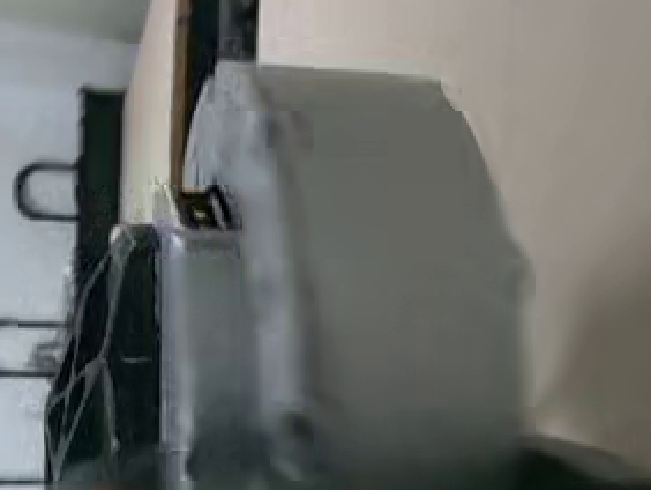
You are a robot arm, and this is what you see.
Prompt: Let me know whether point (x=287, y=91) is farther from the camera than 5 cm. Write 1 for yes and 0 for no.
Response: 1

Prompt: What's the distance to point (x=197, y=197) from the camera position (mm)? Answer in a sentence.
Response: The depth of point (x=197, y=197) is 112 mm.

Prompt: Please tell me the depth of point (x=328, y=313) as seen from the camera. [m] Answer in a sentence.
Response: From the viewpoint of this photo, point (x=328, y=313) is 0.088 m away.

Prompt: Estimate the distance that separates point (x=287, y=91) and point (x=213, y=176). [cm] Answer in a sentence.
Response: The vector from point (x=287, y=91) to point (x=213, y=176) has a length of 1.8 cm.

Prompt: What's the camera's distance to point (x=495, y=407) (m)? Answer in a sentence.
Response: Seen from the camera, point (x=495, y=407) lies at a depth of 0.093 m.

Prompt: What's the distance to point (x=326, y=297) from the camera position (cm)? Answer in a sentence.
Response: Relative to the camera, point (x=326, y=297) sits at a depth of 8.8 cm.

